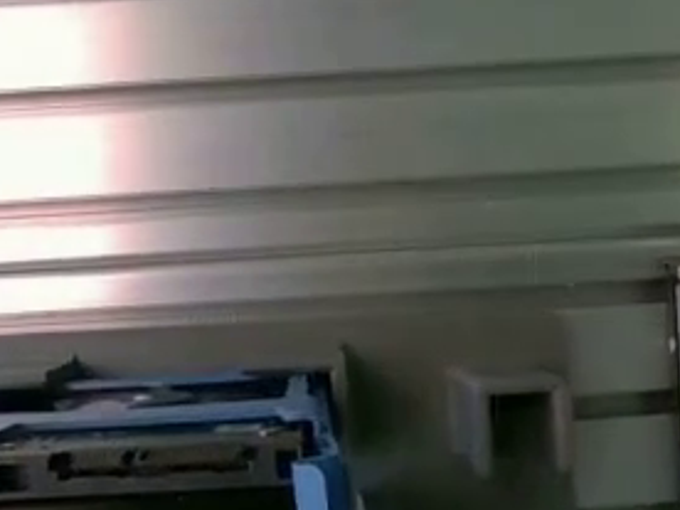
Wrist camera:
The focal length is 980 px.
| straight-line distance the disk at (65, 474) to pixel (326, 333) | 6.3 inches |
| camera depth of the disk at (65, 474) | 7.5 inches |
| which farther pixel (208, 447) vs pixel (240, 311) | pixel (240, 311) |
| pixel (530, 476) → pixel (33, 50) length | 9.1 inches |
